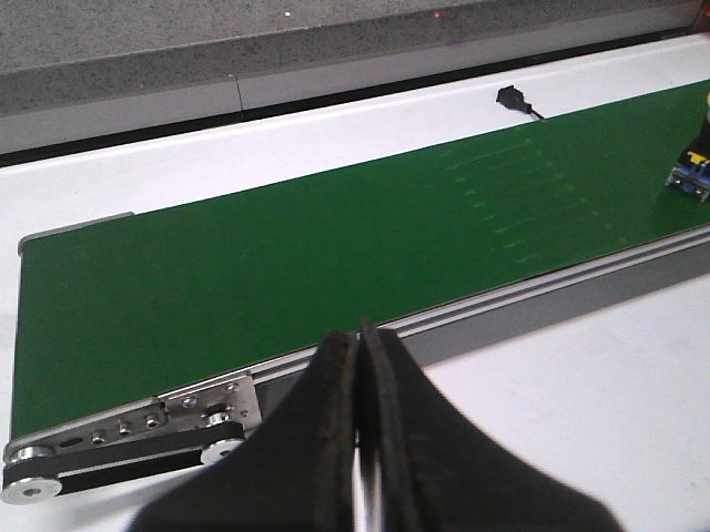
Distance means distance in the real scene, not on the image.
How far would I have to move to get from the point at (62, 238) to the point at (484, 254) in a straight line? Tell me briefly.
Around 292 mm, point to point.

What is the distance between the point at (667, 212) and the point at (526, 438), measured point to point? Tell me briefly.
That's roughly 191 mm.

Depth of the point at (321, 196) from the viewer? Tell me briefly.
Roughly 410 mm from the viewpoint.

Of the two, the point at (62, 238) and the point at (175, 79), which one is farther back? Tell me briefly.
It would be the point at (175, 79).

